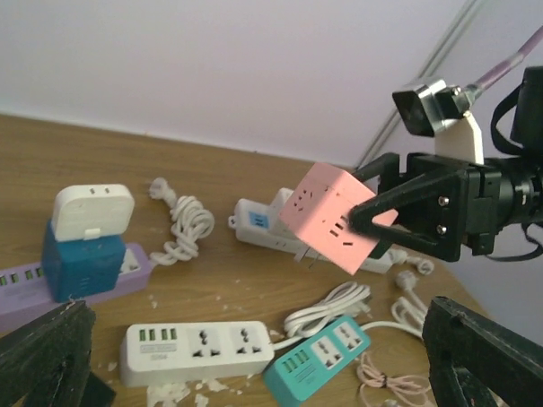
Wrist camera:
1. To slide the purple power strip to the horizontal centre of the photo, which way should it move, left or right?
Right
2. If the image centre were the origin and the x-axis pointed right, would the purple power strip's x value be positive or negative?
Negative
